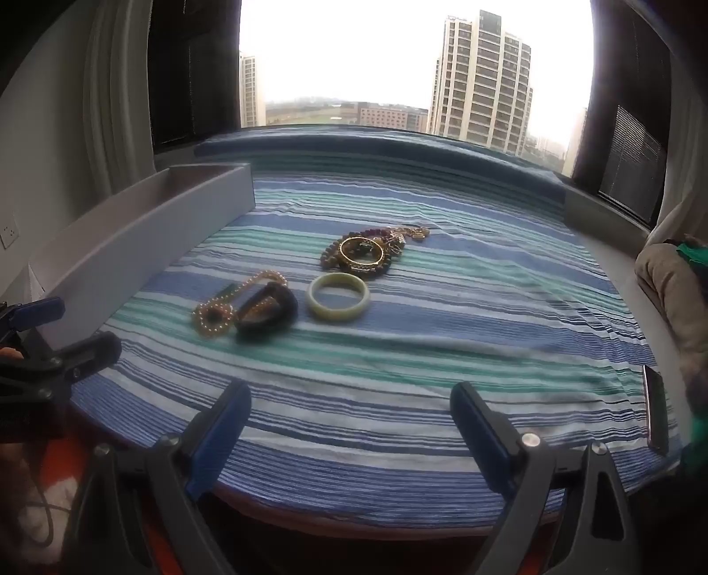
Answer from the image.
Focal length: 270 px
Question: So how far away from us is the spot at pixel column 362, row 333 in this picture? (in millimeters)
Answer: 276

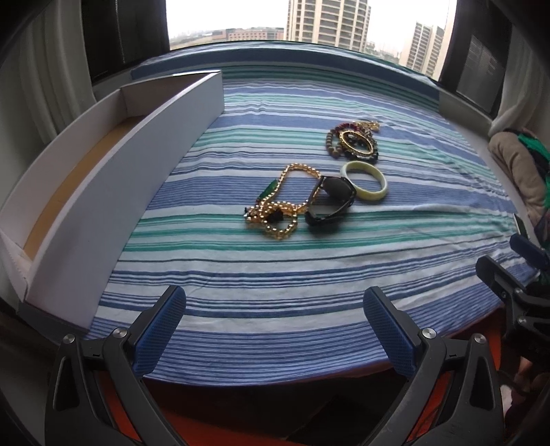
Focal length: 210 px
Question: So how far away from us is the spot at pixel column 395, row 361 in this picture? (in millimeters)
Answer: 65

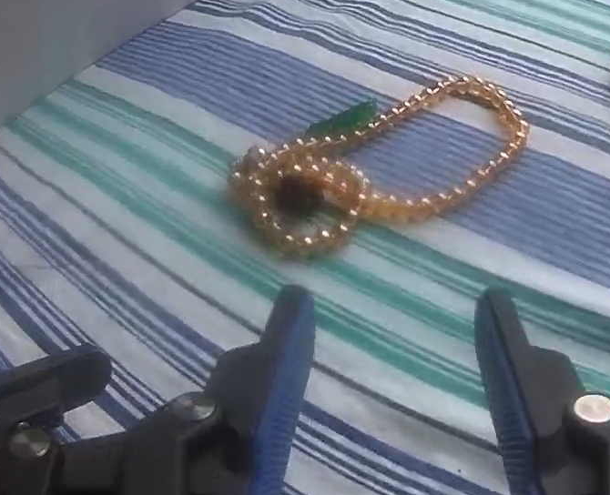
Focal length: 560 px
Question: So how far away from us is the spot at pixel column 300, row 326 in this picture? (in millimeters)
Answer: 112

